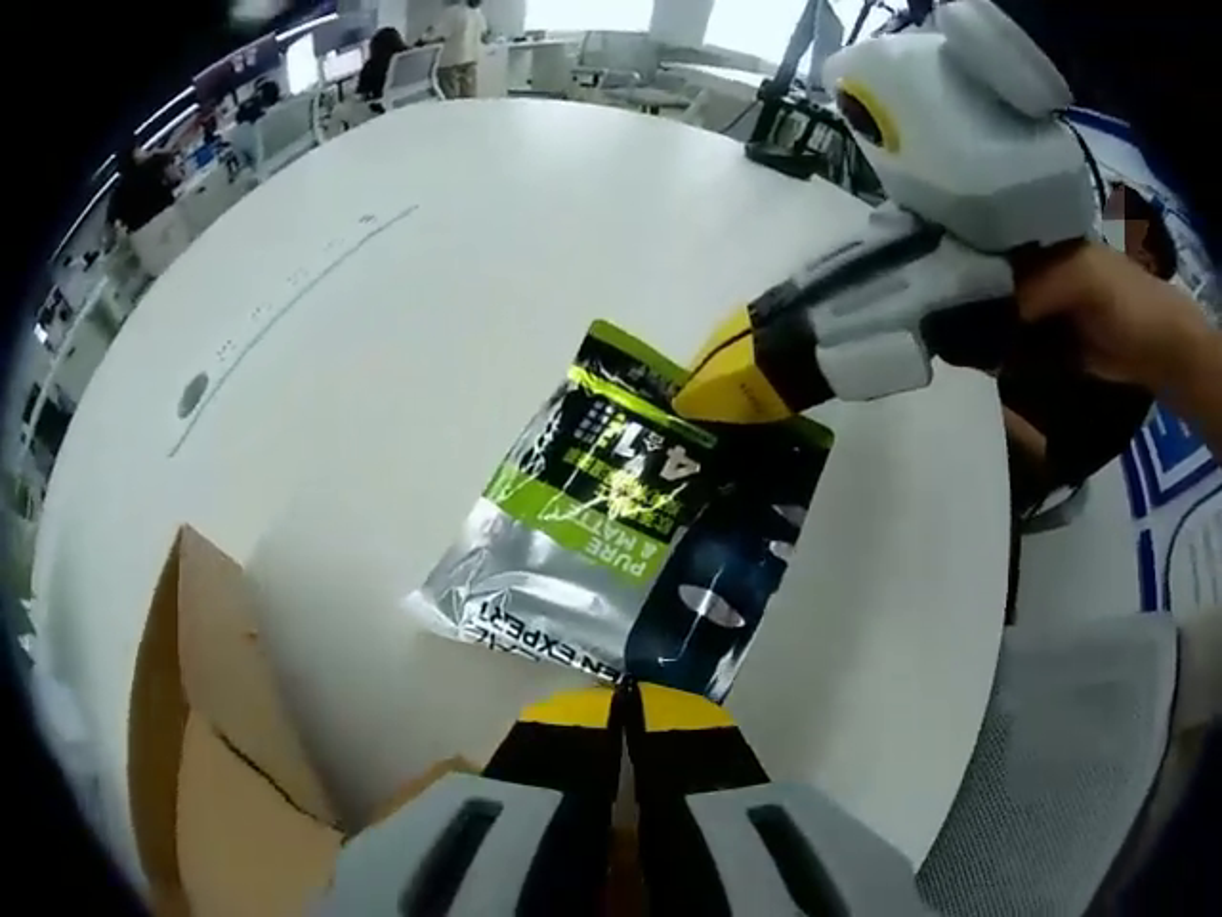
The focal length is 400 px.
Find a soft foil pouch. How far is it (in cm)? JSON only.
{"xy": [625, 543], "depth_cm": 14.9}
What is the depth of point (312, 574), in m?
0.139
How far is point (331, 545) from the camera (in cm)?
14.6
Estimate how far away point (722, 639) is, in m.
0.135
